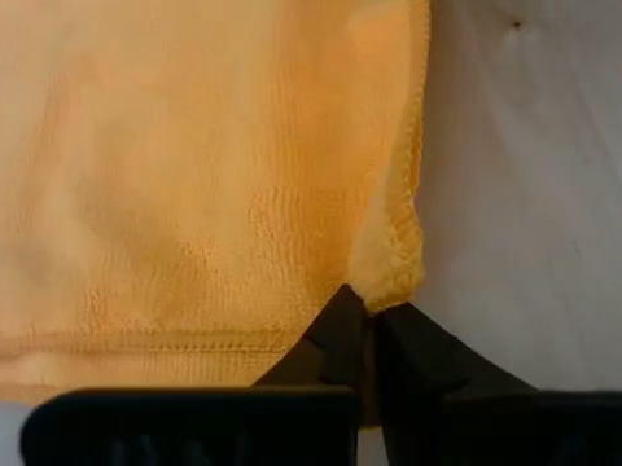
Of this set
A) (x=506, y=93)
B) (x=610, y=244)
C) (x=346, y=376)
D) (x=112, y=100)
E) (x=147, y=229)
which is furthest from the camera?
(x=112, y=100)

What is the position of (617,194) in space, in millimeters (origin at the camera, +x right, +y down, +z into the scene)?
(73, -9, 96)

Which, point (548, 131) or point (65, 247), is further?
point (65, 247)

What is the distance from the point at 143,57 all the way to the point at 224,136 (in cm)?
5.8

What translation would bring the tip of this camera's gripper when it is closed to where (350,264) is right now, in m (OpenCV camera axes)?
(-0.005, -0.012, 0.003)

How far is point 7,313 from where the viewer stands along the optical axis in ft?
0.454

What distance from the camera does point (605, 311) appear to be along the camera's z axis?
89 mm

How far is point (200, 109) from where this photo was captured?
14.7 cm

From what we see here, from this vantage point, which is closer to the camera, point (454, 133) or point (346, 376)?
point (346, 376)

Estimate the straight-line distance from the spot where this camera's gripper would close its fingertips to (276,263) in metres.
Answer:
0.028

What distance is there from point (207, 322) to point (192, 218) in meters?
0.034

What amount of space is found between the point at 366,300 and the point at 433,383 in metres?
0.036

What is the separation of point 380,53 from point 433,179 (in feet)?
0.154

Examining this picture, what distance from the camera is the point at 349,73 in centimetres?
13.3

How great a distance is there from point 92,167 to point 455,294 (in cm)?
13.0

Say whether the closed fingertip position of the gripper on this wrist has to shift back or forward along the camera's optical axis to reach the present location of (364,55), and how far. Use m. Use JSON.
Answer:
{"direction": "forward", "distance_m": 0.024}

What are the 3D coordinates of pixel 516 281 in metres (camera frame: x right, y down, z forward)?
(0.049, 0.012, 0.097)

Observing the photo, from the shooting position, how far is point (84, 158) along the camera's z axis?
15.5cm

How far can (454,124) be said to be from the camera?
0.380 ft

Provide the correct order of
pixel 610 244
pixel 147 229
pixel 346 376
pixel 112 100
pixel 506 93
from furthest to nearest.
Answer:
pixel 112 100 > pixel 147 229 > pixel 506 93 > pixel 610 244 > pixel 346 376

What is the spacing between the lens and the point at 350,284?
0.109 m

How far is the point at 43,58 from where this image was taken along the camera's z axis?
182mm

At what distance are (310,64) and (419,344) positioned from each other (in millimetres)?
101

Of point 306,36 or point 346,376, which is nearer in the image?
point 346,376

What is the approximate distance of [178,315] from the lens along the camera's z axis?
0.121 meters

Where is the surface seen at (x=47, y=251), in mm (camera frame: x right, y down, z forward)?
(-88, 6, 143)

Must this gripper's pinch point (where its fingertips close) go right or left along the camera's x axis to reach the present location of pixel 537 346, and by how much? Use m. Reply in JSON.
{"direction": "right", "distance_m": 0.036}
